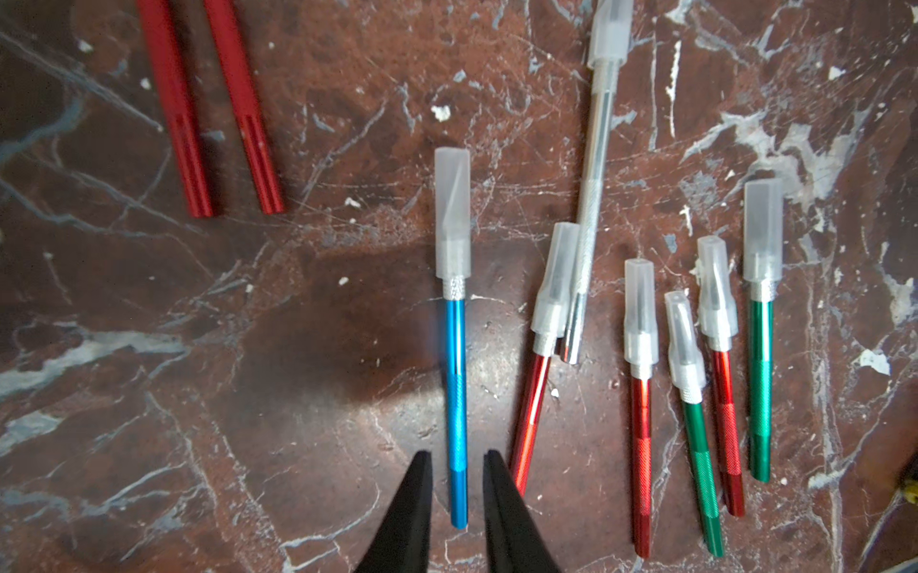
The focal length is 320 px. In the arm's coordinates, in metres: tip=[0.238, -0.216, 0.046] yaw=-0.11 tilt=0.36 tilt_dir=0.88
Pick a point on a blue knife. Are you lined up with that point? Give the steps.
Blue knife: pixel (455, 396)
Spot straight below the gripper: (438, 402)
Gap right in the image ≈ 0.005 m
Gap up in the image ≈ 0.006 m
Image right, in the arm's axes = (cos(yaw), sin(yaw)) = (cos(-0.11), sin(-0.11)) = (0.994, -0.110)
Image up, in the arm's axes = (-sin(yaw), cos(yaw)) = (0.110, 0.994)
Move = gap right × image right + gap up × image up = 0.005 × (0.994, -0.110) + 0.006 × (0.110, 0.994) = (0.006, 0.005) m
Target = tip + move = (0.238, -0.216) + (0.006, 0.005) = (0.244, -0.211) m
Length of the move = √(0.006² + 0.005²) = 0.008 m
Lined up (within 0.02 m)? 0.008 < 0.02, so yes
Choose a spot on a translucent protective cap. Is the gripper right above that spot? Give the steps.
Translucent protective cap: pixel (452, 212)
Spot straight below the gripper: (438, 402)
Gap right in the image ≈ 0.003 m
Gap up in the image ≈ 0.070 m
Image right, in the arm's axes = (cos(yaw), sin(yaw)) = (cos(-0.11), sin(-0.11)) = (0.994, -0.110)
Image up, in the arm's axes = (-sin(yaw), cos(yaw)) = (0.110, 0.994)
Move = gap right × image right + gap up × image up = 0.003 × (0.994, -0.110) + 0.070 × (0.110, 0.994) = (0.011, 0.069) m
Target = tip + move = (0.238, -0.216) + (0.011, 0.069) = (0.249, -0.147) m
Length of the move = √(0.011² + 0.069²) = 0.070 m
Lined up (within 0.02 m)? 0.070 ≥ 0.02, so no
